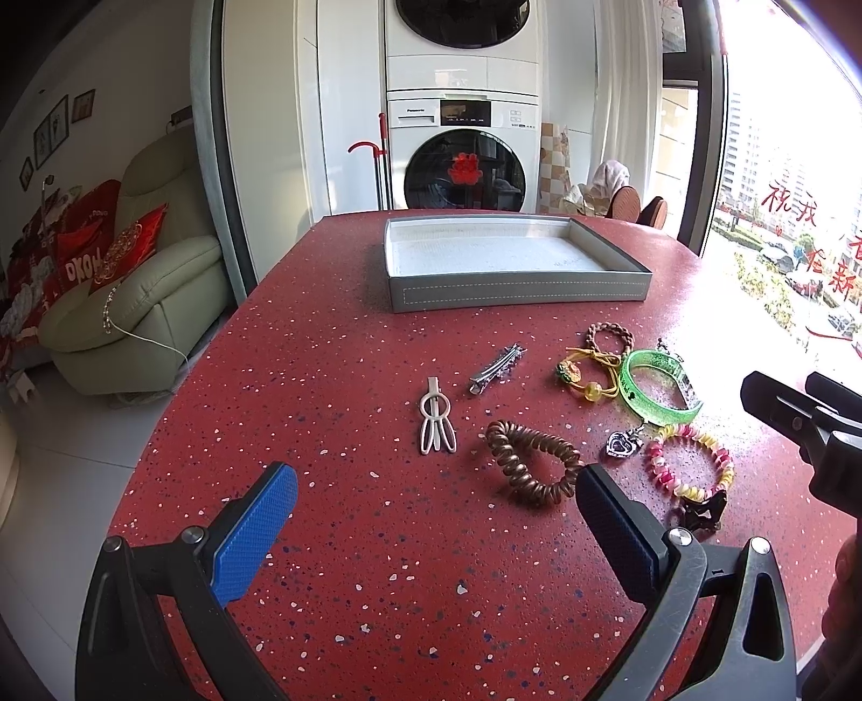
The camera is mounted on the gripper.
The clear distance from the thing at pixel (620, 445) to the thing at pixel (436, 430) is 9.1 cm.
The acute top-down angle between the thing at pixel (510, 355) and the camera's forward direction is 43°.
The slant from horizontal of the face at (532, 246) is 1°.
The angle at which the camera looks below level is 38°.
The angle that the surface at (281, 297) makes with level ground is 0°.
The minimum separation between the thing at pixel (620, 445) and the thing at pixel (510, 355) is 8.6 cm.
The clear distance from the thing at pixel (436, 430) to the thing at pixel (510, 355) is 1.6 cm.
